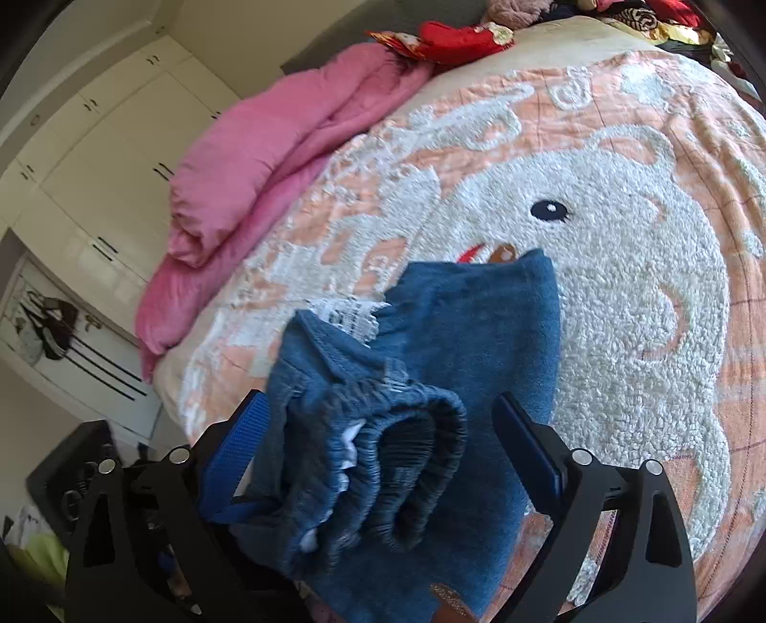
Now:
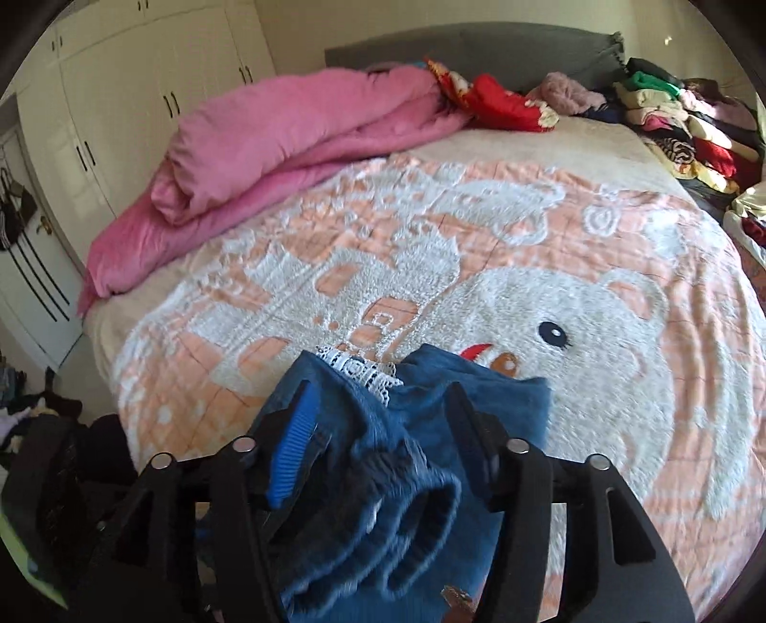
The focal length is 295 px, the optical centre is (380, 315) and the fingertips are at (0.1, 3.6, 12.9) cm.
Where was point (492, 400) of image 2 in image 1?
[484, 289]
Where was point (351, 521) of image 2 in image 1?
[326, 457]
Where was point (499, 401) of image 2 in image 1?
[491, 288]
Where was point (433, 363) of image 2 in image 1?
[420, 276]
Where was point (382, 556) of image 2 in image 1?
[376, 496]
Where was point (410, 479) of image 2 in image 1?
[380, 396]
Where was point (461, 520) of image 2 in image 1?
[478, 441]
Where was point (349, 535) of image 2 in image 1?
[330, 473]
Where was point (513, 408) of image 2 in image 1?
[509, 289]
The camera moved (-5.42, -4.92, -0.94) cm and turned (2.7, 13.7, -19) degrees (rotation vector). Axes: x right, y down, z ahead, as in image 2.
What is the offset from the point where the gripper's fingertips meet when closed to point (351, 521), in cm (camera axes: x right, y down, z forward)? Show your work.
Same point in image 1: (326, 457)
Lens distortion: large, but it has little effect on this depth
Without the rotation = (326, 457) rotated by (-2.7, -13.7, 19) degrees = (194, 448)
Parallax in x = 194 - 351 = -157 px
Pixels from centre = 194 - 380 = -186 px
Depth = (focal length * move right - pixels from centre * move ahead) / parallax = (295 * (-5.42) - (-186) * (-0.94)) / (-157) = (-1598.9 - 174.84) / (-157) = -1773.74 / (-157) = 11.3 cm
Right of the camera ~ -1.3 cm
Down from the camera ~ 9.6 cm
From the fingertips = (right, down, depth) - fingertips = (-1.3, 9.6, 11.3) - (0.1, 3.6, 12.9) = (-1.4, 6.0, -1.6) cm
If I closed now, would that point be between the fingertips? no
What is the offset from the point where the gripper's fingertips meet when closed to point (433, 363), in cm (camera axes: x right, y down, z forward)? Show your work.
Same point in image 1: (420, 276)
Lens distortion: small
Without the rotation = (420, 276) rotated by (-2.7, -13.7, 19) degrees = (358, 294)
Parallax in x = 358 - 433 = -75 px
Pixels from centre = 358 - 380 = -22 px
Depth = (focal length * move right - pixels from centre * move ahead) / parallax = (295 * (-5.42) - (-22) * (-0.94)) / (-75) = (-1598.9 - 20.68) / (-75) = -1619.58 / (-75) = 21.6 cm
Right of the camera = (x - centre x) * depth / focal length = (433 - 380) * 21.6 / 295 = 3.9 cm
Down from the camera = (y - centre y) * depth / focal length = (363 - 315) * 21.6 / 295 = 3.5 cm
From the fingertips = (right, down, depth) - fingertips = (3.9, 3.5, 21.6) - (0.1, 3.6, 12.9) = (3.8, -0.1, 8.7) cm
If I closed now, would that point be between the fingertips? no
